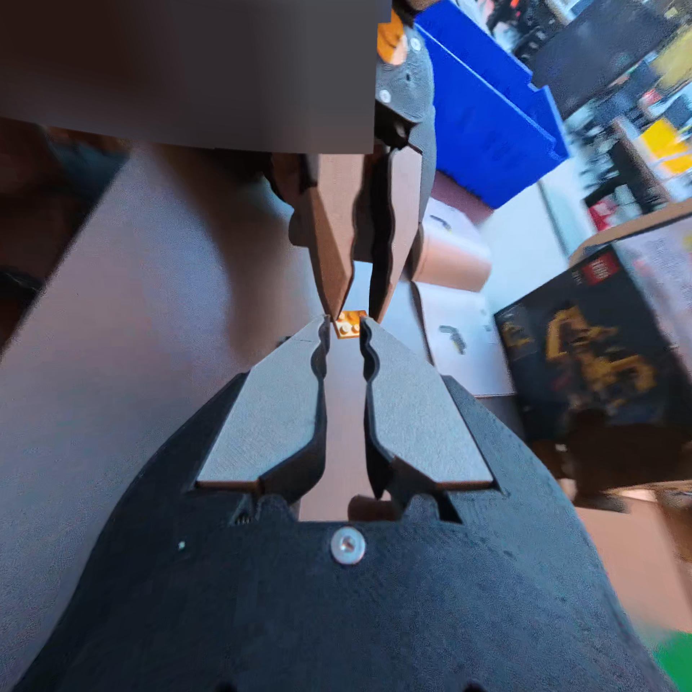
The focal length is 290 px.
The picture puts the black set box near x=599, y=355 at a depth of 23.0cm.
From the viewpoint of this photo, the plate near x=350, y=325 is 16.0cm away.
Ranking the blue bin near x=487, y=112 and the surface at x=566, y=166 by depth, the farther comes out as the surface at x=566, y=166.
The camera depth at the surface at x=637, y=535 is 29.5cm.
The depth of the surface at x=637, y=118 is 392.3cm.
